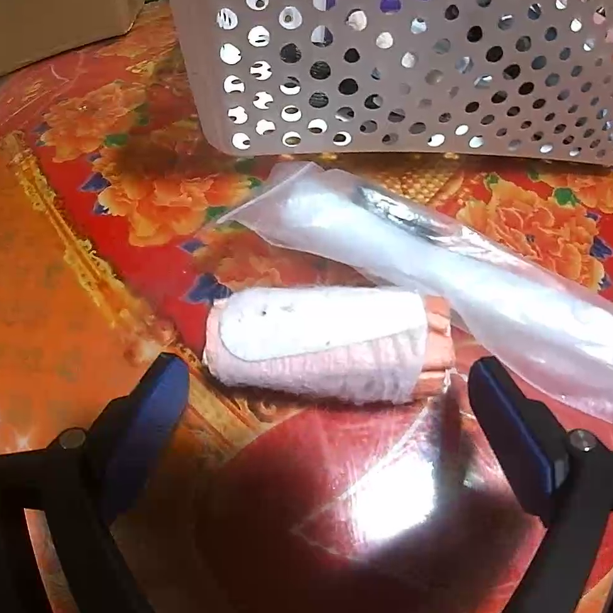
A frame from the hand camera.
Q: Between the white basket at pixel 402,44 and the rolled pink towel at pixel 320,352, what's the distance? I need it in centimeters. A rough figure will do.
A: Around 11cm.
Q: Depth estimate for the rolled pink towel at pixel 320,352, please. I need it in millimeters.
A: Depth: 104mm.
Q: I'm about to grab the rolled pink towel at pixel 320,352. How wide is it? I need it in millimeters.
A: Looks like 33mm.
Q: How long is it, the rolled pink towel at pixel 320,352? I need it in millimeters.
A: Estimated 71mm.
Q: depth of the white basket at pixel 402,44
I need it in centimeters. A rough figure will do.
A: It's roughly 13cm from the lens.
